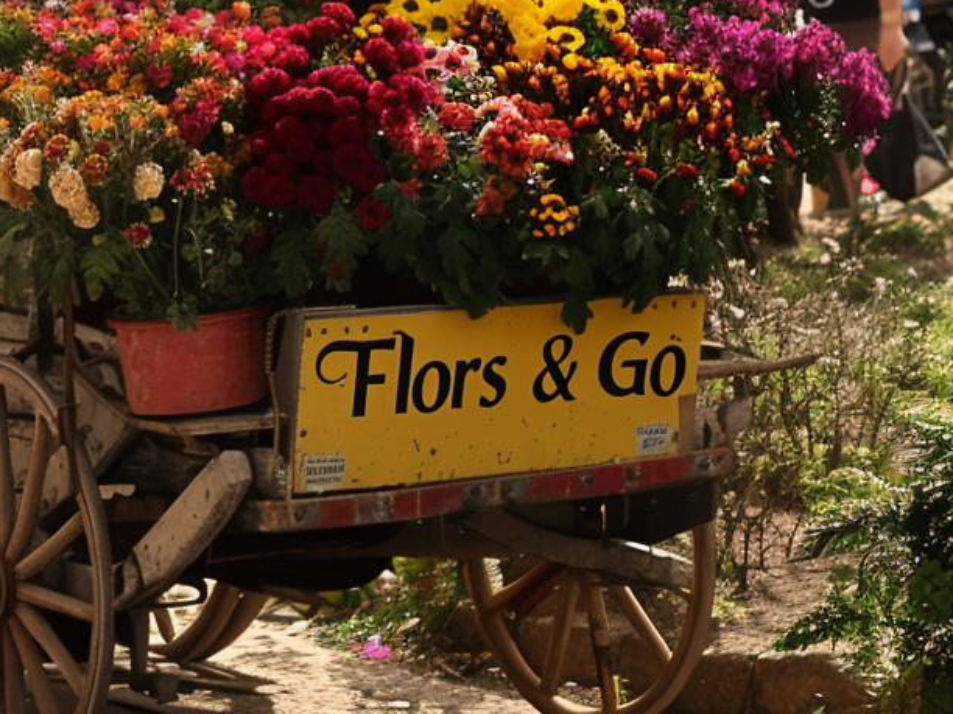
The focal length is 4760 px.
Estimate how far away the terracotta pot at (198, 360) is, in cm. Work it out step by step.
Endpoints: (121, 370), (264, 355)
Actual size: about 25.4 cm
Size in the image = sqrt((264 - 121)^2 + (370 - 355)^2) = 144 px
Depth = focal length * actual size / size in the image = 4760 * 25.4 / 144 = 839.6 cm
